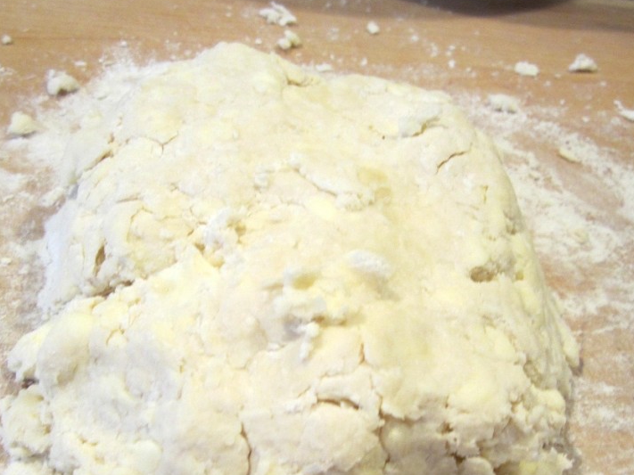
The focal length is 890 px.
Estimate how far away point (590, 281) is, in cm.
33.6
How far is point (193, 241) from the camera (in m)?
0.26
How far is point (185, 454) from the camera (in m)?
0.24
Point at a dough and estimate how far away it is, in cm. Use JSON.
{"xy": [289, 318], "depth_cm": 24.1}
